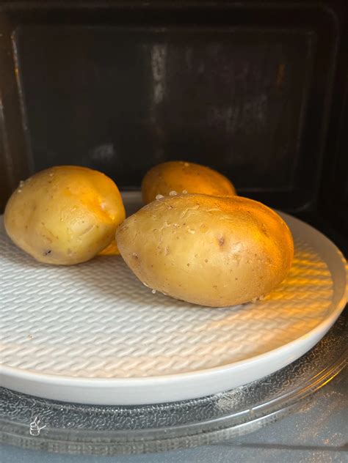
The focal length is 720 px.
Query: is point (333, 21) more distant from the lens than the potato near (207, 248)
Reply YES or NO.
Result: YES
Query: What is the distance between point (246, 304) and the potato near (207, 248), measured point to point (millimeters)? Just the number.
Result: 48
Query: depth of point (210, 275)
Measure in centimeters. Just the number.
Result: 40.1
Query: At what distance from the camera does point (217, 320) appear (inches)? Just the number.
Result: 16.1
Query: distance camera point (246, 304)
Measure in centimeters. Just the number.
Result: 42.5
